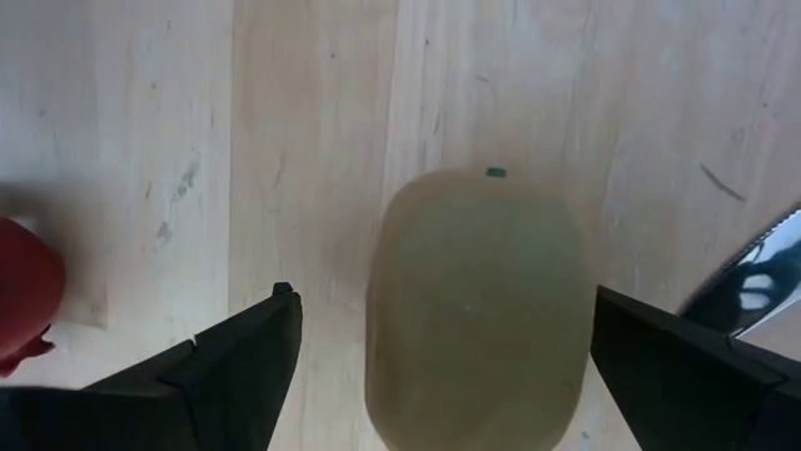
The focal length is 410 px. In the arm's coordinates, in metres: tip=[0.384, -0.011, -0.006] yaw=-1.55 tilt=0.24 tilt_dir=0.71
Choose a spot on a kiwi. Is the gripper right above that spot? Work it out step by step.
Kiwi: at (476, 307)
Where the gripper would land: (441, 300)
Offset right in the image ≈ 0.008 m
Offset up in the image ≈ 0.011 m
Image right, in the arm's axes = (cos(yaw), sin(yaw)) = (cos(-1.55), sin(-1.55)) = (0.021, -1.000)
Image up, in the arm's axes = (-sin(yaw), cos(yaw)) = (1.000, 0.021)
Move = offset right · image right + offset up · image up = 0.008 · (0.021, -1.000) + 0.011 · (1.000, 0.021) = (0.011, -0.008) m
Target = tip + move = (0.384, -0.011) + (0.011, -0.008) = (0.395, -0.019) m
Distance to move = √(0.011² + (-0.008)²) = 0.014 m
Lined up (within 0.02 m)? 0.014 < 0.02, so yes
